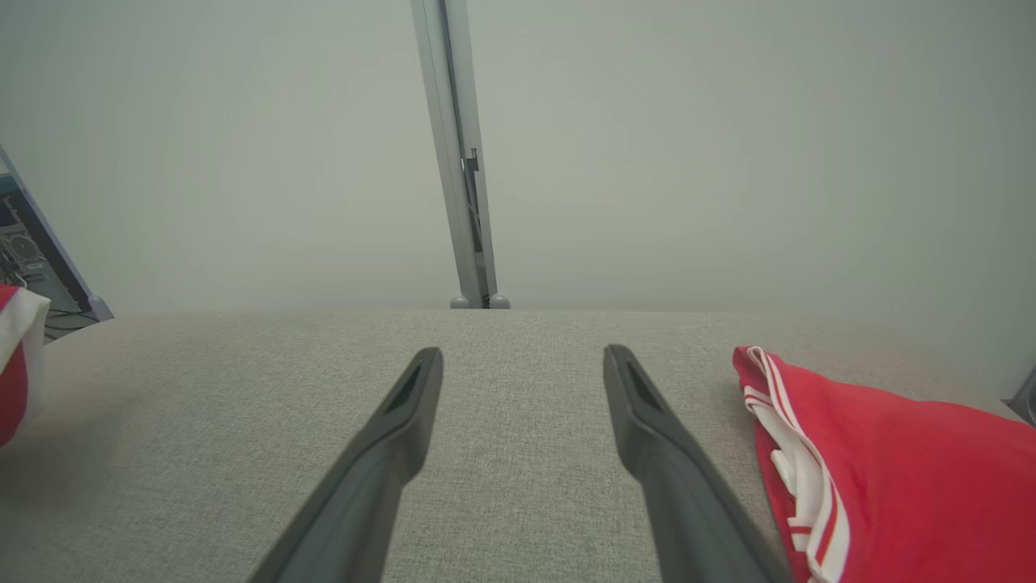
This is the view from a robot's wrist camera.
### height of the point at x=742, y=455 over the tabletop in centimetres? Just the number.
0.0

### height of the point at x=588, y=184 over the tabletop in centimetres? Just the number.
8.4

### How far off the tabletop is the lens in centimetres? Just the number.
20.4

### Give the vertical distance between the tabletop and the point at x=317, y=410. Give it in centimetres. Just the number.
0.0

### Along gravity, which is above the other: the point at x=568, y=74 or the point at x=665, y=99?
point at x=568, y=74

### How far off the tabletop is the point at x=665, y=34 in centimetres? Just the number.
27.5

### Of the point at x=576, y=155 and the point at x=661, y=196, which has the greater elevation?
point at x=576, y=155

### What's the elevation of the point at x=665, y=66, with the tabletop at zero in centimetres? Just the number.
23.7

